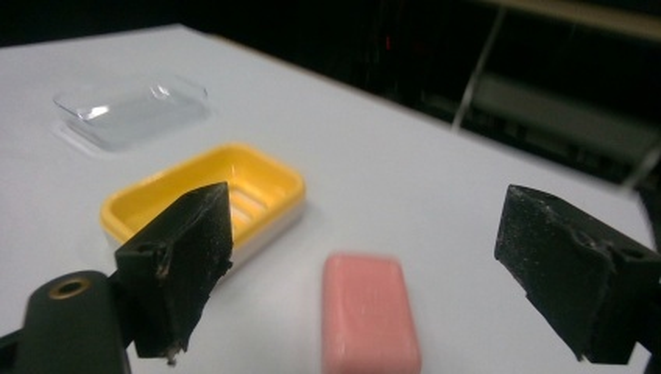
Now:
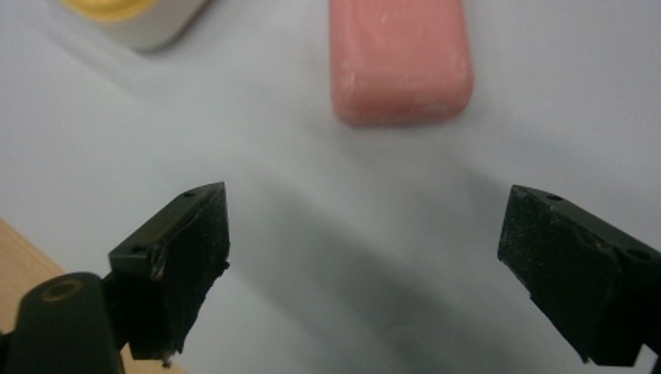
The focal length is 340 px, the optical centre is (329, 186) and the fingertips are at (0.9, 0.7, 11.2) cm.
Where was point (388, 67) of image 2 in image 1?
[367, 345]
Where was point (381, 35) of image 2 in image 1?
[361, 321]
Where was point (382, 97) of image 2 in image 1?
[363, 367]
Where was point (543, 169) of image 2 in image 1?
out of view
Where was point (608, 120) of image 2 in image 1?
out of view
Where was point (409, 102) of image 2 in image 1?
[380, 371]
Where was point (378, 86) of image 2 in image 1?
[360, 358]
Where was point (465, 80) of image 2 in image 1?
[416, 360]
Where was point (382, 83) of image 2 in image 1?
[363, 356]
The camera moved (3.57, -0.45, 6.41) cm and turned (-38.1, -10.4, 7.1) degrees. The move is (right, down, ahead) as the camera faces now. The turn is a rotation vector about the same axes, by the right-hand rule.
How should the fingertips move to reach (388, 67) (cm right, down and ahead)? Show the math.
In image 1: (367, 345)
Lens distortion: small
Without the rotation = (367, 345) rotated by (38.1, 10.4, -7.1) degrees = (434, 99)
Shift in x = 434 - 388 = 46 px
Pixels from centre = 434 - 329 = 105 px
Depth = (focal length * move right - pixels from centre * move ahead) / shift = (340 * 3.57 - 105 * 6.41) / 46 = (1213.8 - 673.05) / 46 = 540.75 / 46 = 11.8 cm
Right of the camera = (x - centre x) * depth / focal length = (388 - 329) * 11.8 / 340 = 2.0 cm
Down from the camera = (y - centre y) * depth / focal length = (67 - 186) * 11.8 / 340 = -4.1 cm
Offset = (right, down, depth) - fingertips = (2.0, -4.1, 11.8) - (0.9, 0.7, 11.2) = (1.1, -4.8, 0.6) cm
Would closing now pinch that exact spot? no
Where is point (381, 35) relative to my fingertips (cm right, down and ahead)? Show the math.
In image 1: (361, 321)
Lens distortion: small
Without the rotation = (361, 321) rotated by (38.1, 10.4, -7.1) degrees = (428, 77)
Shift in x = 428 - 381 = 47 px
Pixels from centre = 428 - 329 = 99 px
Depth = (focal length * move right - pixels from centre * move ahead) / shift = (340 * 3.57 - 99 * 6.41) / 47 = (1213.8 - 634.59) / 47 = 579.21 / 47 = 12.3 cm
Right of the camera = (x - centre x) * depth / focal length = (381 - 329) * 12.3 / 340 = 1.9 cm
Down from the camera = (y - centre y) * depth / focal length = (35 - 186) * 12.3 / 340 = -5.5 cm
Offset = (right, down, depth) - fingertips = (1.9, -5.5, 12.3) - (0.9, 0.7, 11.2) = (1.0, -6.2, 1.1) cm
Would closing now pinch that exact spot? no
